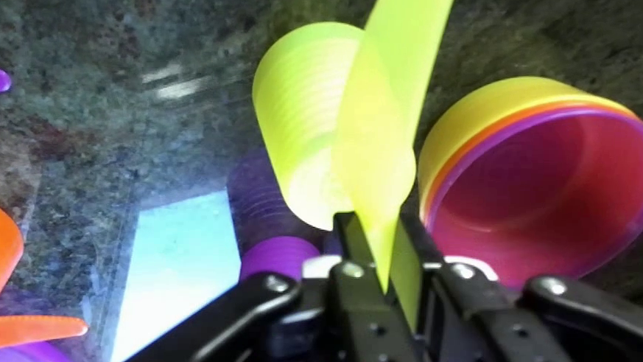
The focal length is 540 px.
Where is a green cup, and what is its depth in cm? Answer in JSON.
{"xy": [301, 102], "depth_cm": 22.9}
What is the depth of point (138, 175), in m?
0.32
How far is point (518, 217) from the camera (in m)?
0.33
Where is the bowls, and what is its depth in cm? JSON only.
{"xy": [544, 177], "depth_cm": 32.0}
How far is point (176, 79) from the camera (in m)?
0.28
